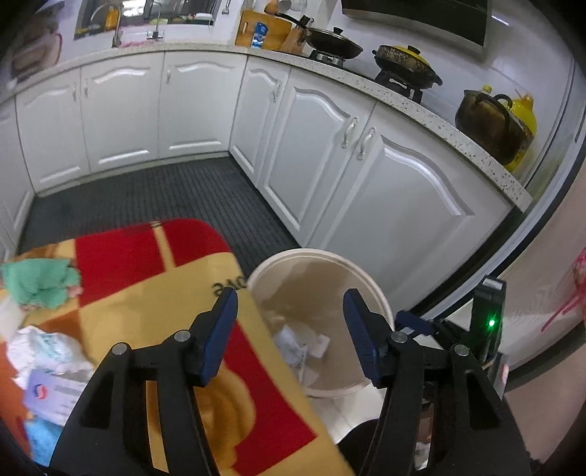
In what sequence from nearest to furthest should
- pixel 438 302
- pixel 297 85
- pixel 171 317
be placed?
pixel 171 317 → pixel 438 302 → pixel 297 85

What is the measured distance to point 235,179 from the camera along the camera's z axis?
126.0 centimetres

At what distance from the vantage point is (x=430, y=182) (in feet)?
1.494

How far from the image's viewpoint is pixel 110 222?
812 mm

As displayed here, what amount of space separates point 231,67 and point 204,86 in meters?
0.180

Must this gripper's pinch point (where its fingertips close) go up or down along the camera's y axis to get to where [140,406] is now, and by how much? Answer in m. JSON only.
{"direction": "down", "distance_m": 0.026}

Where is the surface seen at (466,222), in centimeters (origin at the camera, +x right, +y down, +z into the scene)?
(40.4, -3.9, 40.1)

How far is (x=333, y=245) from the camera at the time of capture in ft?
2.645

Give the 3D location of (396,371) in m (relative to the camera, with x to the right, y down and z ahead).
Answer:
(0.036, 0.045, 0.061)

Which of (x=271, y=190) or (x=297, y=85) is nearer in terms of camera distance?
(x=297, y=85)

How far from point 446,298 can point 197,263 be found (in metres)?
0.530

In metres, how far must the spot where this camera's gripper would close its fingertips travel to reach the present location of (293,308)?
0.412

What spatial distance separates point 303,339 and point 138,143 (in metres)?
1.277

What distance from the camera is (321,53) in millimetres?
831

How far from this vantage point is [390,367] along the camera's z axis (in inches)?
2.59

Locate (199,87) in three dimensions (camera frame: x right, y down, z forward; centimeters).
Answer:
(-48.9, -82.4, 94.5)

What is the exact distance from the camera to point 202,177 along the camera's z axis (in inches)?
47.21

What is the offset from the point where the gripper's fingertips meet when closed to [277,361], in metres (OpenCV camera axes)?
(-0.013, 0.092, 0.080)

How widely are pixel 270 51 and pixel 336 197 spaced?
0.751 meters

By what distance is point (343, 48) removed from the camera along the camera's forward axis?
2.523ft

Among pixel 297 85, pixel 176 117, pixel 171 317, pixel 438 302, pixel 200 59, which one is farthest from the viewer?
pixel 176 117

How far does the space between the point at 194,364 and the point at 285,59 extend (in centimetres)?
99.8

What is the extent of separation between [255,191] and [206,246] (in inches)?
39.04

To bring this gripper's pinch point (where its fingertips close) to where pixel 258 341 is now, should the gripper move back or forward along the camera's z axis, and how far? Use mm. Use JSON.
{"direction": "forward", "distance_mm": 88}

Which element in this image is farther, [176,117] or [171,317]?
[176,117]

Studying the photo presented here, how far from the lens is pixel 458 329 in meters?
0.208

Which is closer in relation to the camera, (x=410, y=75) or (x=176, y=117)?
(x=410, y=75)
